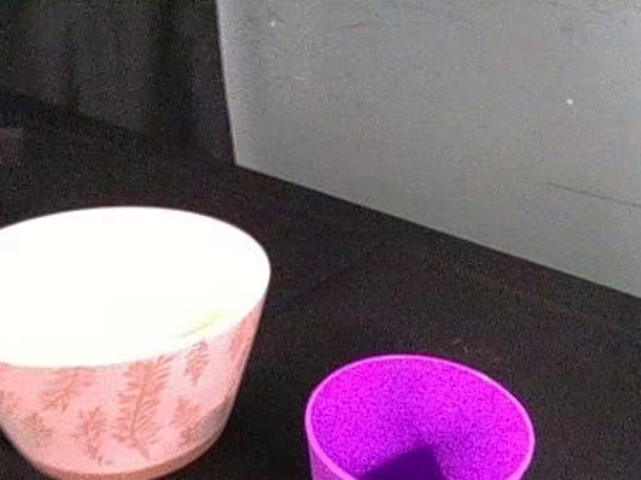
- How far is the point at 21,322 away from the point at 612,187? Give it in centimetres.
- My estimate is 61 centimetres.
- Which sits in front relative to the camera, the point at 405,132 or the point at 612,187?
- The point at 612,187 is nearer the lens.
- Depth check: is the point at 367,4 in front of the point at 128,297 from the camera's point of view? (yes/no)
- No
- How far is the point at 405,132 to the point at 379,341? Give it in centimetres.
- I get 52 centimetres.
- Determine whether the point at 272,204 is located at a distance greater than 20 centimetres from the camera. (yes/no)
- Yes
